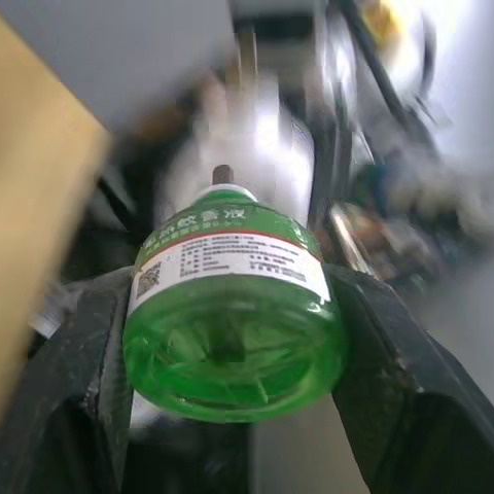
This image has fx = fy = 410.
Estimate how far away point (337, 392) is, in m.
0.077
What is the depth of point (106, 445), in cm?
6.0
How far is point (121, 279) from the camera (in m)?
0.081
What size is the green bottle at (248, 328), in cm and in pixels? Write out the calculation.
Real size ~ 4.6 cm
Edges: (138, 254), (334, 386)
Size in the image = sqrt((334 - 138)**2 + (386 - 254)**2) = 236 px
